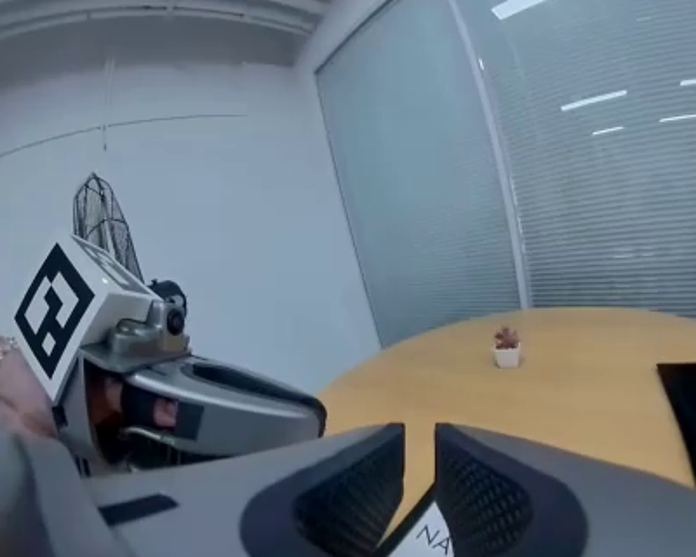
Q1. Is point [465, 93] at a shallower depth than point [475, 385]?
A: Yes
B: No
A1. B: No

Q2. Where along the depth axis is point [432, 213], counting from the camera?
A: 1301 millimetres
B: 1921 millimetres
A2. A: 1301 millimetres

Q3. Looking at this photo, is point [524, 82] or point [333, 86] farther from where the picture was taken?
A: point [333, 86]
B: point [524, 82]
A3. A: point [333, 86]

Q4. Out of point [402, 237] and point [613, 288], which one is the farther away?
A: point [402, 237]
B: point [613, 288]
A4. A: point [402, 237]

